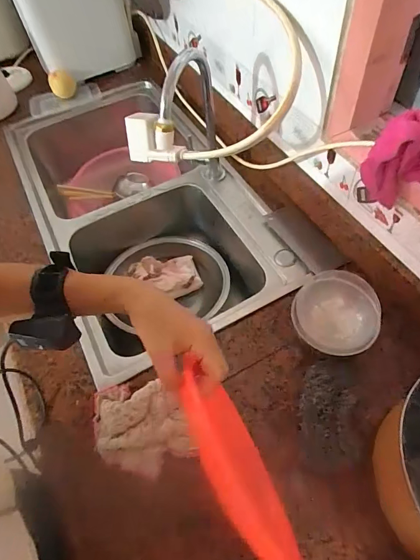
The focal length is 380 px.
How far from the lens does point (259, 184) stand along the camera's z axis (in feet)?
2.658

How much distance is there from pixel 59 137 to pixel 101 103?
0.158m

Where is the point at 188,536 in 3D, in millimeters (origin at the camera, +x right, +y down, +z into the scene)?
(-26, 317, 479)

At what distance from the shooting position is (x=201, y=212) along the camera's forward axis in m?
0.842

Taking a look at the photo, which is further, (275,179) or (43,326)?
(275,179)

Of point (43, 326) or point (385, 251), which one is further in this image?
point (385, 251)

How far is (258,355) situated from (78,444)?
291 mm

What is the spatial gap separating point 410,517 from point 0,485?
475 millimetres

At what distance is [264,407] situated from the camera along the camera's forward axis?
552 millimetres

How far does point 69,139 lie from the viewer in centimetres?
107.5

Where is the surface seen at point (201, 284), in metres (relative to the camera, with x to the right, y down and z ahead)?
(-0.019, 0.011, 0.864)

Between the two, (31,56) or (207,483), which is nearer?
(207,483)

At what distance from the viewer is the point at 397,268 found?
58.2cm

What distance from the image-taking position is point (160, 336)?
1.245 ft

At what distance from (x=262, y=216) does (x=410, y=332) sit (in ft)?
1.113

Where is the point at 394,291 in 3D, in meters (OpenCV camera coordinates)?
(0.299, 0.019, 0.608)

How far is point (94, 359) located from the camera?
60.9cm

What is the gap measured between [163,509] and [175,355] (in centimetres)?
25.2

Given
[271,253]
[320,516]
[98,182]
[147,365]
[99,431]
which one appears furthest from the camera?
[98,182]

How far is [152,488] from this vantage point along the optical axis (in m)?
0.510

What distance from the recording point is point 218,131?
0.905 m

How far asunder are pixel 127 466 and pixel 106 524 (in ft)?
0.225

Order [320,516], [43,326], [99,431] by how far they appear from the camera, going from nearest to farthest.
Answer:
[43,326] → [320,516] → [99,431]
